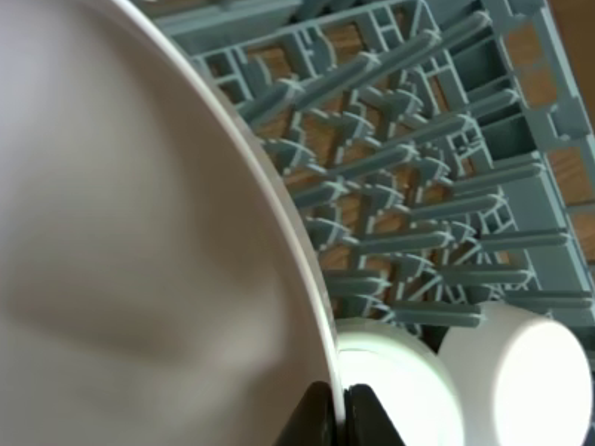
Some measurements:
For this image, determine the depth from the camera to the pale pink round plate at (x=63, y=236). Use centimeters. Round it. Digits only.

13

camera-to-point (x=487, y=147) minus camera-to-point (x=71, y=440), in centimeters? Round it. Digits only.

26

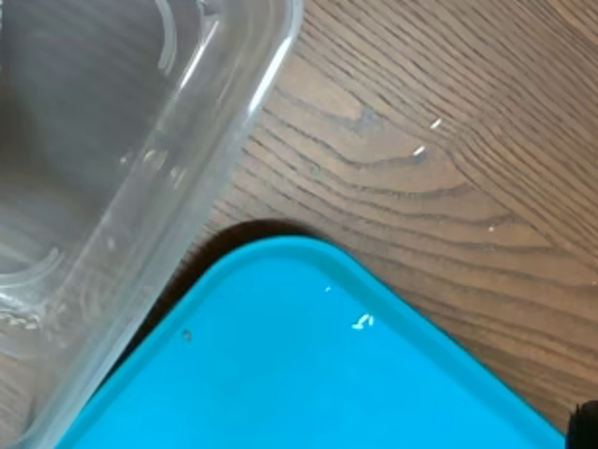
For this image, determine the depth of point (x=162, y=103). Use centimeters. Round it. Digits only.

27

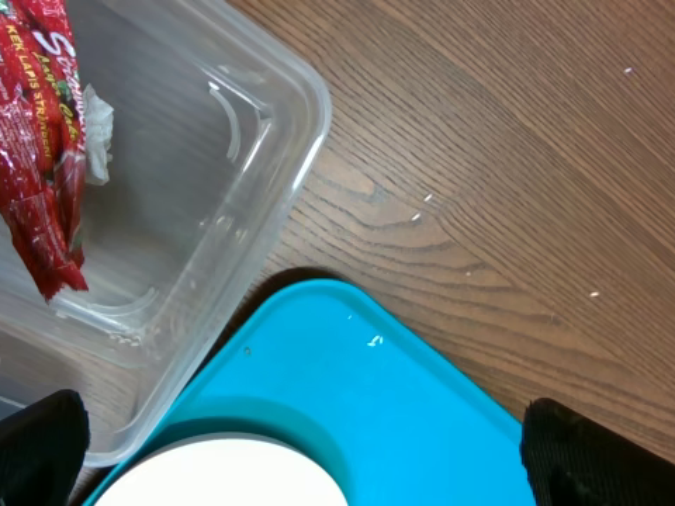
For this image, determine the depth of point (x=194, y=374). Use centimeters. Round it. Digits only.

30

